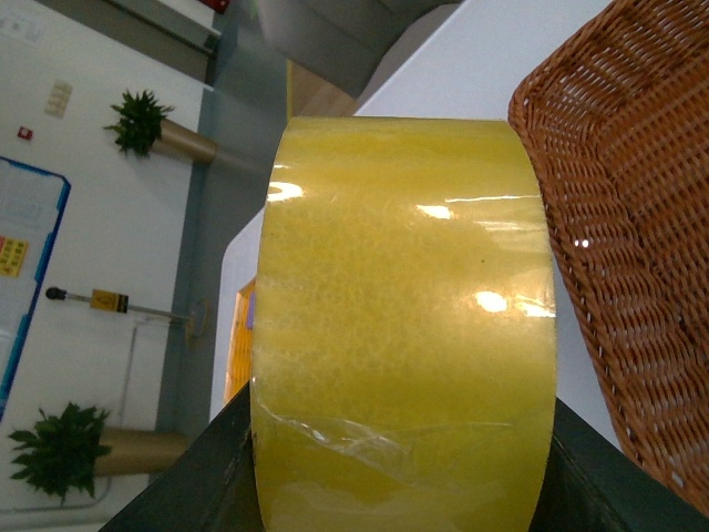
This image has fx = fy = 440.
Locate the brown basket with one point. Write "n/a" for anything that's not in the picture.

(x=632, y=222)

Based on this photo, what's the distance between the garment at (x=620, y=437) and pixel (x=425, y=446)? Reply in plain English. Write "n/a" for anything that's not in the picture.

n/a

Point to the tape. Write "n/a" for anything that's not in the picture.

(x=404, y=300)

